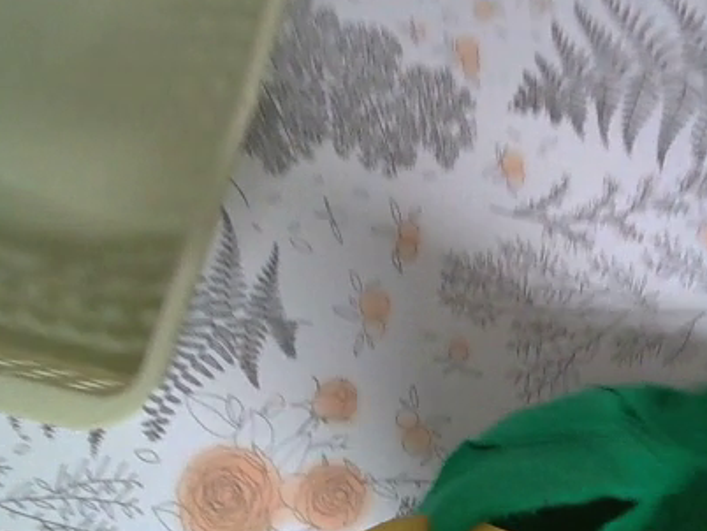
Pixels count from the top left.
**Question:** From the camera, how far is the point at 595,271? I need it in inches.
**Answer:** 12.4 in

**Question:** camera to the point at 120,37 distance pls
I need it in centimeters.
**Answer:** 31.2 cm

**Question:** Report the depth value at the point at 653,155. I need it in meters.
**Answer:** 0.332 m

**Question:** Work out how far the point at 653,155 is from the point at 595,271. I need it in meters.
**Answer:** 0.070 m

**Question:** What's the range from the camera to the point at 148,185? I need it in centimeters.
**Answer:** 30.0 cm

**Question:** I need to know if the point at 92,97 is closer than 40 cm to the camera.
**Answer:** yes

